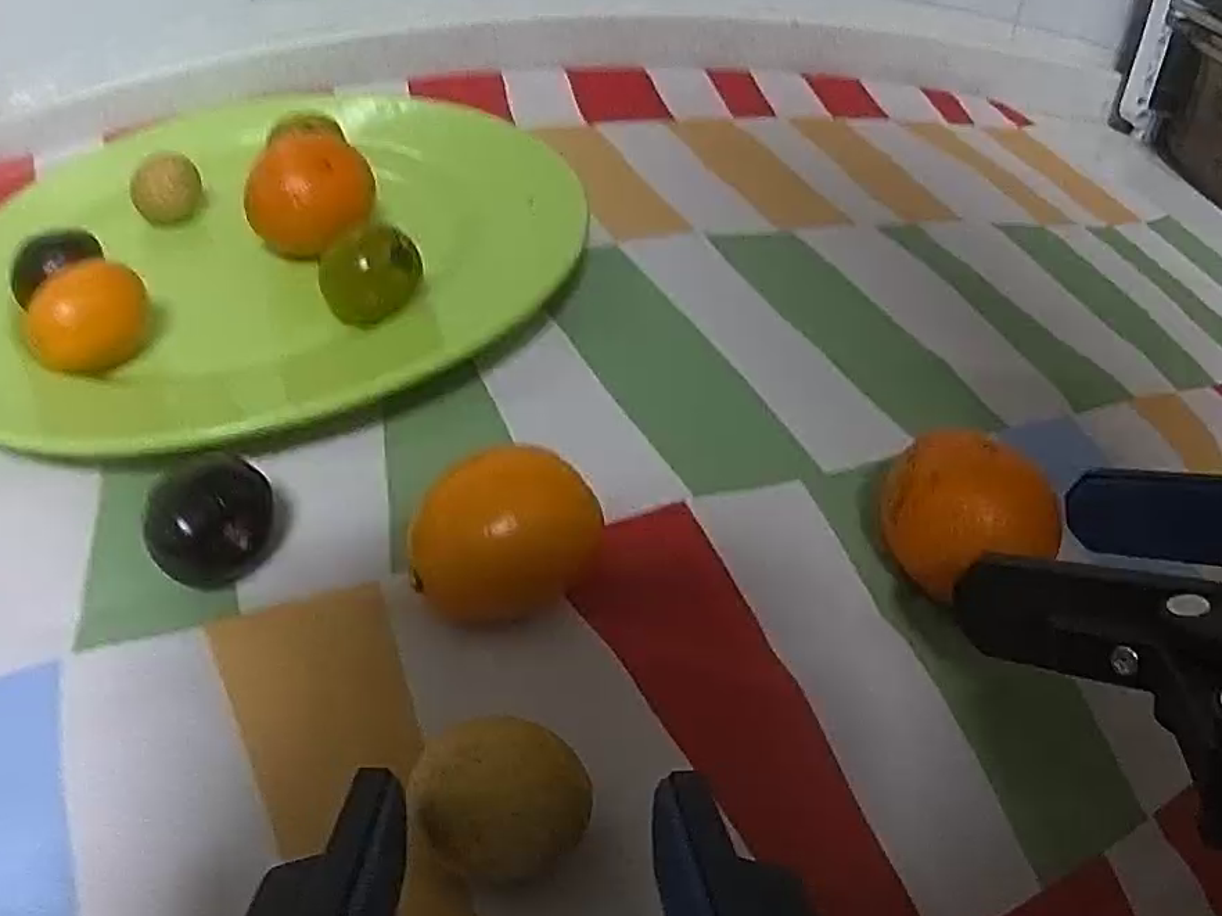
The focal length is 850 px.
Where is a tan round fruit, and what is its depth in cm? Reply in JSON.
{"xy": [495, 790], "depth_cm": 12.3}
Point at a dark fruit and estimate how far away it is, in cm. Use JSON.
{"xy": [209, 516], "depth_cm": 15.8}
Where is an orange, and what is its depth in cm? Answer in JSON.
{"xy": [956, 496], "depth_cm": 15.4}
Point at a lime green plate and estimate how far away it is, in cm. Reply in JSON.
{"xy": [248, 352], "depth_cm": 21.6}
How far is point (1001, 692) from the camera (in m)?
0.159
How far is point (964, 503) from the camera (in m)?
0.153
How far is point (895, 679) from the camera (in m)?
0.161
